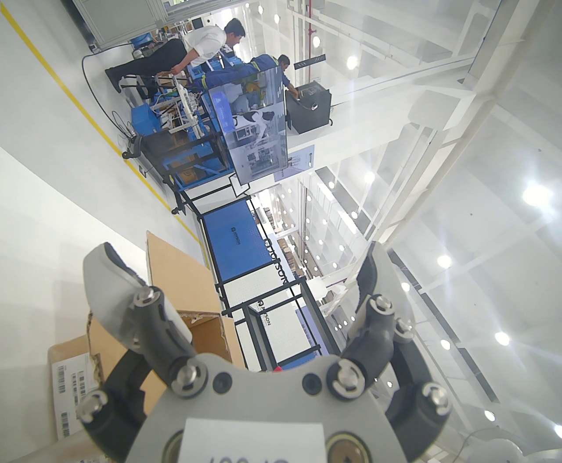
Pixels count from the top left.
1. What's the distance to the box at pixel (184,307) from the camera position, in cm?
35.1 cm.
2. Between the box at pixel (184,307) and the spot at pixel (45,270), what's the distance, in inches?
Best guess: 8.5 in.
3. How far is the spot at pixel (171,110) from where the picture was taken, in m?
Looks like 3.138 m.
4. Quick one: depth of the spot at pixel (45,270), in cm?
The camera is 29.8 cm from the spot at pixel (45,270).
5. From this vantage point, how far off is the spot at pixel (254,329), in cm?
Its depth is about 111.6 cm.
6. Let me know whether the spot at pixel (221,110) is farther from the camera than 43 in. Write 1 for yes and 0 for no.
1
